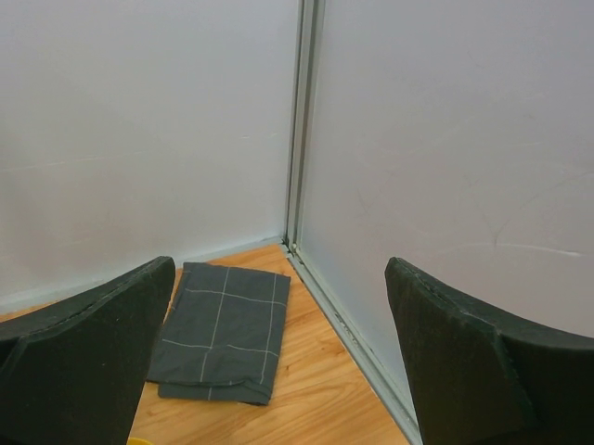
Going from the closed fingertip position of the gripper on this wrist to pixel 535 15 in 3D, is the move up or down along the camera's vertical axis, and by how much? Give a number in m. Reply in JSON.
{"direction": "up", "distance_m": 0.182}

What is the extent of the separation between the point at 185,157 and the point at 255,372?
36.6cm

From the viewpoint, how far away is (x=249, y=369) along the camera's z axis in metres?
0.511

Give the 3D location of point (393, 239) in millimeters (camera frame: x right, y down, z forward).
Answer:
(139, 27, 510)

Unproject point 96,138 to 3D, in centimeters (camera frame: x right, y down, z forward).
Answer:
(-29.8, -12.3, 53.9)

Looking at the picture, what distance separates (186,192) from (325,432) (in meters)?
0.447

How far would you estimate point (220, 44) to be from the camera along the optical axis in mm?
541

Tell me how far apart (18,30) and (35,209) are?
10.06 inches

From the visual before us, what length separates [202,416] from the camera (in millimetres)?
483

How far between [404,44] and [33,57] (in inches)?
18.12

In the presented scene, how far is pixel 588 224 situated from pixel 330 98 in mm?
398

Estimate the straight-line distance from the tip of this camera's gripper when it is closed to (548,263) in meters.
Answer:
0.285

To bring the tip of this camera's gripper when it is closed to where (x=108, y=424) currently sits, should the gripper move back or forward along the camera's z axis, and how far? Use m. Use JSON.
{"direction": "back", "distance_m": 0.050}

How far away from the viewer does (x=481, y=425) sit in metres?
0.077

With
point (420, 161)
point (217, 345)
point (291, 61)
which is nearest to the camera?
point (420, 161)

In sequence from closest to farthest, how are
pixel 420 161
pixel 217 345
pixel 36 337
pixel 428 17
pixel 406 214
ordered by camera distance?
1. pixel 36 337
2. pixel 428 17
3. pixel 420 161
4. pixel 406 214
5. pixel 217 345

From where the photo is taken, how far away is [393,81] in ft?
1.459

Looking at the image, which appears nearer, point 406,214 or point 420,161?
point 420,161

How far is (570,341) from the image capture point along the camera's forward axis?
66mm

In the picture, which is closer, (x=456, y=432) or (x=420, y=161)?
(x=456, y=432)

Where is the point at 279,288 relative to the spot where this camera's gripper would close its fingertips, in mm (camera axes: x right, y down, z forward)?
(-19, 103, 497)

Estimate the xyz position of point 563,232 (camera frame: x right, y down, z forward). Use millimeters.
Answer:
(225, 10, 298)

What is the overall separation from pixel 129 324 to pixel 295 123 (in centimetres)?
58.3

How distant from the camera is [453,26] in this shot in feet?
1.157

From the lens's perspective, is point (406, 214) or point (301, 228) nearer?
point (406, 214)

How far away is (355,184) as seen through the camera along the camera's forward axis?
0.568m

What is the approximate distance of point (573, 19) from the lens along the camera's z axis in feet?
0.860
